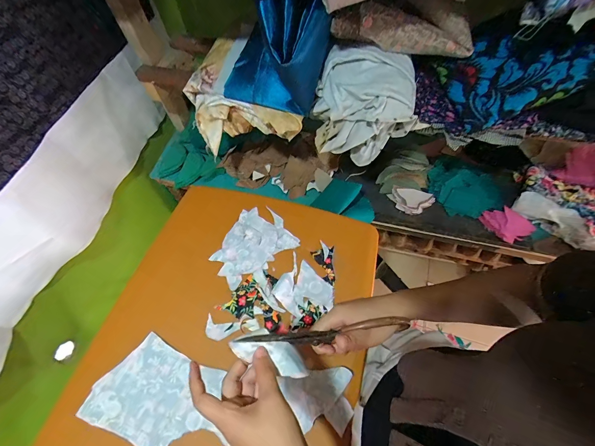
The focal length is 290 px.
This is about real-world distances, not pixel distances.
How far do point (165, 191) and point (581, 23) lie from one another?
3.321ft

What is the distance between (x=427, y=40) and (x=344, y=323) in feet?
1.656

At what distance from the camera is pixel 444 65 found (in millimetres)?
536

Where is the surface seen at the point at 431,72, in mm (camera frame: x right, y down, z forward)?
(256, -288, 548)

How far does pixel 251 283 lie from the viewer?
22.61 inches

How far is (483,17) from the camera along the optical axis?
0.518 m

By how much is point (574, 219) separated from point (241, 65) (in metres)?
0.804

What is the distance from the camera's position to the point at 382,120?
0.518m

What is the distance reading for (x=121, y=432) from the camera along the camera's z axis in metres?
0.463

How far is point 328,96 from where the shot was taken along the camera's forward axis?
547mm

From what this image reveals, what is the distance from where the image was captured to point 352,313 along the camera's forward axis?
0.337 metres

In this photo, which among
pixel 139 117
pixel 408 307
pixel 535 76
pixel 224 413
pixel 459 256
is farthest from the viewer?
pixel 459 256

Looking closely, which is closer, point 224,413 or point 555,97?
point 224,413

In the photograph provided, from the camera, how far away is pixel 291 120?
1.857 ft

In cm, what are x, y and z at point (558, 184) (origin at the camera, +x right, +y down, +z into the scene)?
(63.3, -9.2, 69.5)

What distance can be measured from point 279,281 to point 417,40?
506 millimetres

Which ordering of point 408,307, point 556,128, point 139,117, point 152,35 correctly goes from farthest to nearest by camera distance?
point 139,117
point 152,35
point 556,128
point 408,307

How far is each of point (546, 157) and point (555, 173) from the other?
0.098 m

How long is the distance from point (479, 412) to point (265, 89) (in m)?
0.567

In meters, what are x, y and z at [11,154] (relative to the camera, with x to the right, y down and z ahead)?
(-0.529, -0.127, 0.531)

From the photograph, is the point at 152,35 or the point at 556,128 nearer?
the point at 556,128

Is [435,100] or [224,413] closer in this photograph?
[224,413]

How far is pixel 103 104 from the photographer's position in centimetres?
71.9
